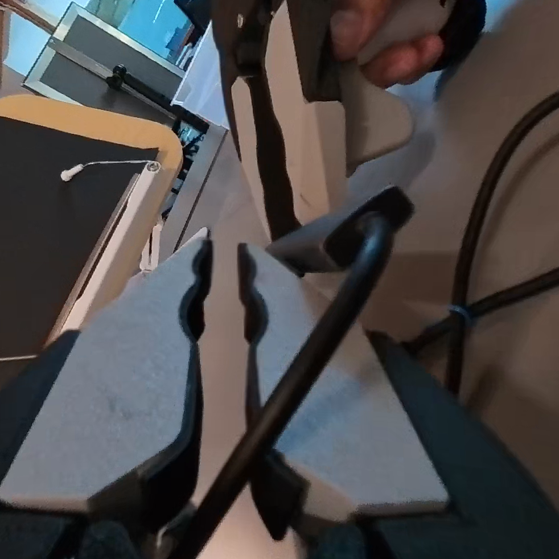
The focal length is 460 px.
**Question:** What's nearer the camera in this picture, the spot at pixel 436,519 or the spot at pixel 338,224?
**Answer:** the spot at pixel 436,519

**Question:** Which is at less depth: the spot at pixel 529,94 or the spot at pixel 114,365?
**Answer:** the spot at pixel 114,365

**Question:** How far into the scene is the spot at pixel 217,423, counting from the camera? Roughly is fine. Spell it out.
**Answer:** two hundred seventy-three millimetres

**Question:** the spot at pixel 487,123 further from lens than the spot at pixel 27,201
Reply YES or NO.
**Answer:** NO

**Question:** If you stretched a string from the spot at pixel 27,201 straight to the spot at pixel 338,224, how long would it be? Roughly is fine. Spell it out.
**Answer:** four hundred seven millimetres

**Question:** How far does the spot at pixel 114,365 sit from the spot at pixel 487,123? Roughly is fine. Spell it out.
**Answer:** one hundred eighty-eight millimetres

